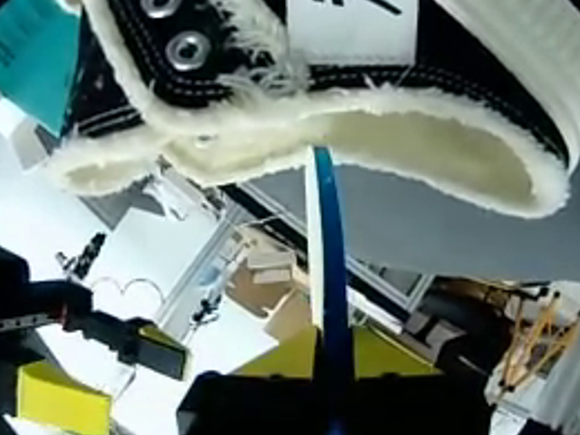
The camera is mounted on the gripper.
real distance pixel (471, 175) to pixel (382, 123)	0.04m
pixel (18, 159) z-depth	3.16m
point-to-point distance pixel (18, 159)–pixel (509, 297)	3.52m
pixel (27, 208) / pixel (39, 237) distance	0.24m
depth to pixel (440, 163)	0.17m
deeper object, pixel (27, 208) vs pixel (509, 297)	pixel (27, 208)
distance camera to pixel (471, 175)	0.16m
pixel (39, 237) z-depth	3.19m
